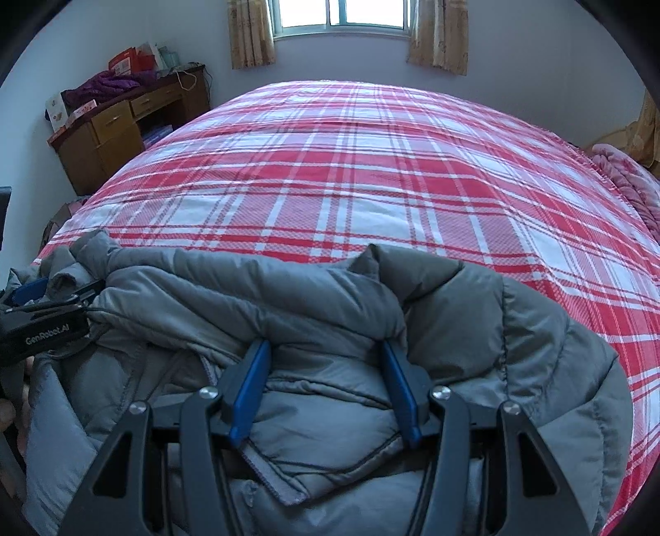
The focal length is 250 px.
[request] Please report the distance between the lens and the plaid bed located at column 354, row 173.
[reply] 0.219 m
[request] What distance separates point column 262, row 116 from point column 436, row 134?
[reply] 0.304 m
[request] What is the depth value of point column 262, row 116?
[reply] 0.386 m
[request] Judging from the image, how far is point column 256, row 378 from the plaid bed located at column 354, row 173?
[reply] 0.197 m
[request] What's the z-distance of point column 310, row 125 from the camera?
[reply] 0.320 m
